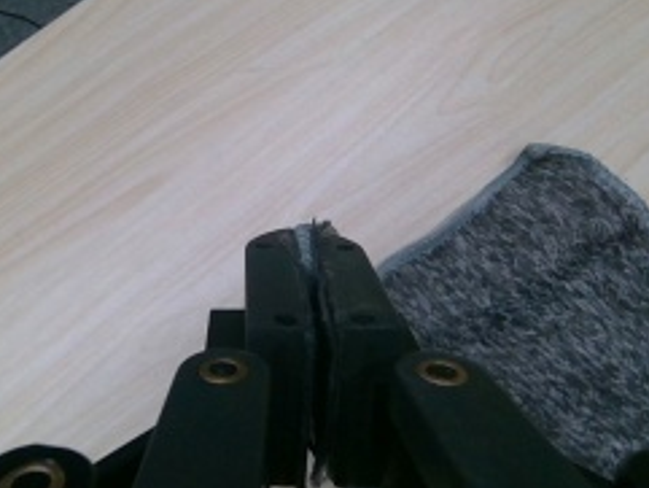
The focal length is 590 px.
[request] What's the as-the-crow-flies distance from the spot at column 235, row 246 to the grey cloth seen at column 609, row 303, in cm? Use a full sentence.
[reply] The grey cloth seen at column 609, row 303 lies at a distance from the spot at column 235, row 246 of about 14.2 cm.
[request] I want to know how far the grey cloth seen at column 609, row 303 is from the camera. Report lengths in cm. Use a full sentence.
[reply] The photo places the grey cloth seen at column 609, row 303 at a depth of 22.5 cm.
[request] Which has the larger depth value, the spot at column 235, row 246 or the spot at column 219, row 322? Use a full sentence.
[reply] Looking at the spot at column 235, row 246 and the spot at column 219, row 322, the one further back is the spot at column 235, row 246.
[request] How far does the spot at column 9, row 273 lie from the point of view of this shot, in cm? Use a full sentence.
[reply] Along the camera's viewing axis, the spot at column 9, row 273 is 24.4 cm out.
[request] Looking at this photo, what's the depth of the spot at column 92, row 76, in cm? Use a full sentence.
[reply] The camera's distance to the spot at column 92, row 76 comes out to 27.6 cm.
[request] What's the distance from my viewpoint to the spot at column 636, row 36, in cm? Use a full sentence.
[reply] Judging by eye, the spot at column 636, row 36 is 26.2 cm from the camera.
